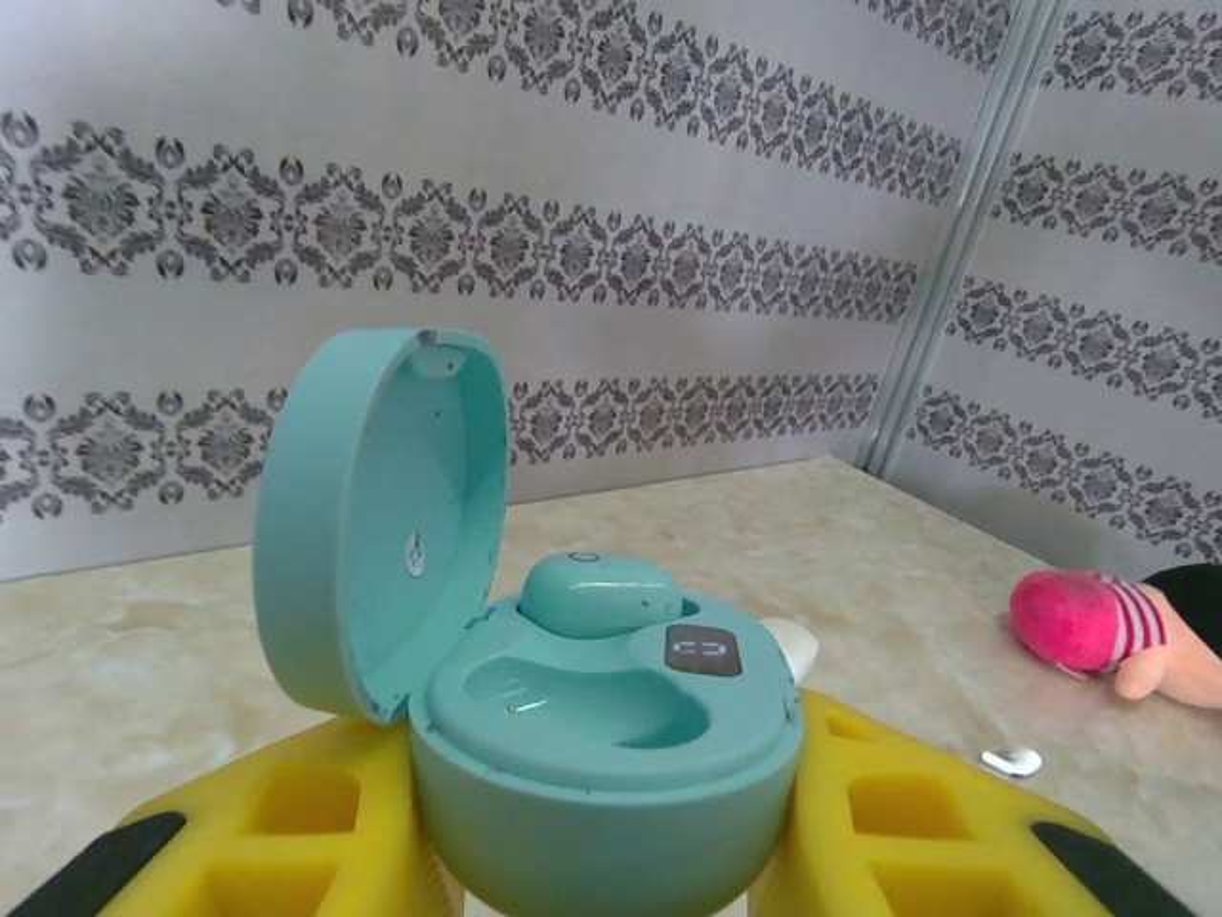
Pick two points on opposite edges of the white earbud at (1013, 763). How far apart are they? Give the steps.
Real size ≈ 3.5 cm
Opposite edges: (980, 763), (1041, 763)
Size in pixels = 1041 - 980 = 61 px
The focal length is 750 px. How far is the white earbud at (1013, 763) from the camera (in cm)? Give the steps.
Depth = focal length · real size / size in pixels = 750 · 3.5 / 61 = 43.0 cm
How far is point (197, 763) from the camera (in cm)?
32.2
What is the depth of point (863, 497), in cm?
80.3
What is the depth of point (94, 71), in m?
0.341
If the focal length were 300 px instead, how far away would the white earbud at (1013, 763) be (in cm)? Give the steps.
Depth = focal length · real size / size in pixels = 300 · 3.5 / 61 = 17.2 cm
